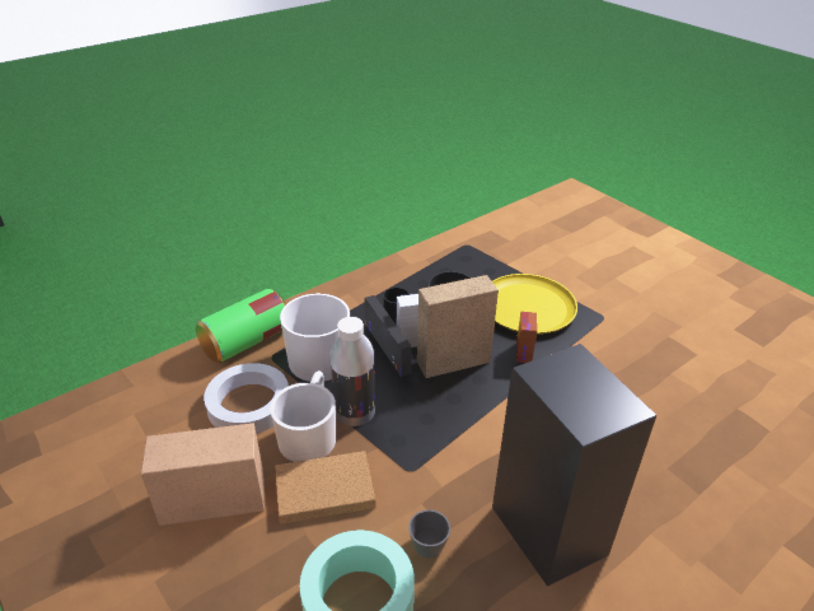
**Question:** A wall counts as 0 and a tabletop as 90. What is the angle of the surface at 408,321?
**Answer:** About 0°

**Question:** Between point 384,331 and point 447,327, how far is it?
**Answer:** About 104 mm

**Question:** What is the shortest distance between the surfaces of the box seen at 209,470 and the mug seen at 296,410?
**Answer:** About 32 mm

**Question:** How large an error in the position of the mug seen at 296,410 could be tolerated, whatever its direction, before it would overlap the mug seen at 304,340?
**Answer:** About 24 mm

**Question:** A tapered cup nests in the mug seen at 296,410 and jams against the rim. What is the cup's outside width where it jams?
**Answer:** About 69 mm

